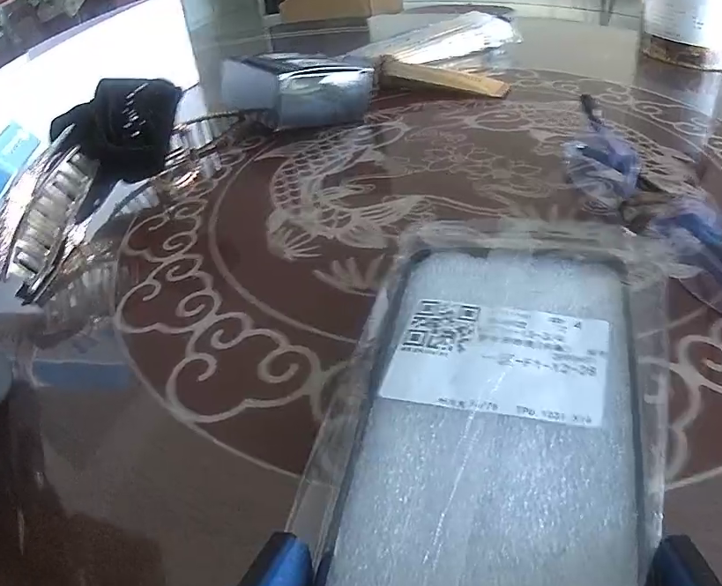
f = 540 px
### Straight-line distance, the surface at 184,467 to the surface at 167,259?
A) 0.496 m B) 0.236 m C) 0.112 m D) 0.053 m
C

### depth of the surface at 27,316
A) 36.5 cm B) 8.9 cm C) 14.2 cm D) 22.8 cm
D

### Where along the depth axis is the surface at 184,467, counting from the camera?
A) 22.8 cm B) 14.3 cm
B

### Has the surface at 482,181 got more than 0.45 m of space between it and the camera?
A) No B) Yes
A

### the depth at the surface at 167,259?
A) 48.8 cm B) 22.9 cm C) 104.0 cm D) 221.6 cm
B

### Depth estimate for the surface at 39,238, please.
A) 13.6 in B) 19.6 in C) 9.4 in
C

